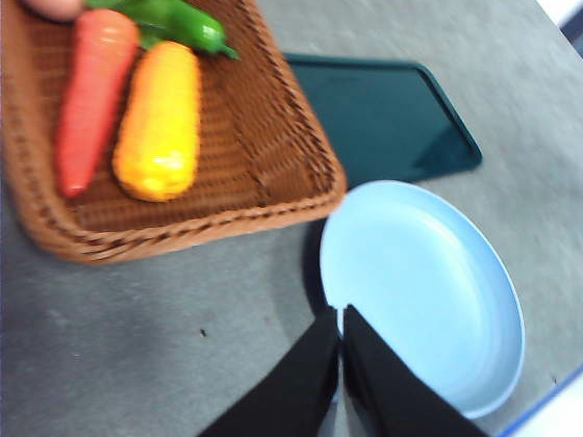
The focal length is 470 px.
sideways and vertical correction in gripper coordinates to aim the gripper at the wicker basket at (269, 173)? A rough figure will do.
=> 57 mm to the left / 35 mm down
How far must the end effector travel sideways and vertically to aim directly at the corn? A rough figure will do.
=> 112 mm to the left / 0 mm up
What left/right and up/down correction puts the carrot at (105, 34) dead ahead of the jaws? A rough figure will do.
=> 159 mm to the left / 66 mm up
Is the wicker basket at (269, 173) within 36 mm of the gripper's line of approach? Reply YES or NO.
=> NO
